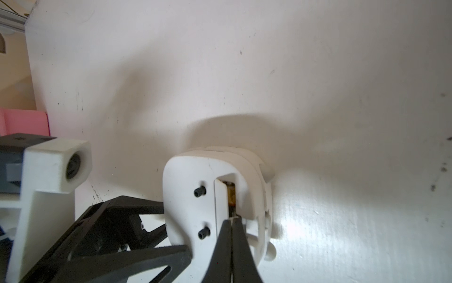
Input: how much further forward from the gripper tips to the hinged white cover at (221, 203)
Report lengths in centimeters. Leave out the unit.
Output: 1.5
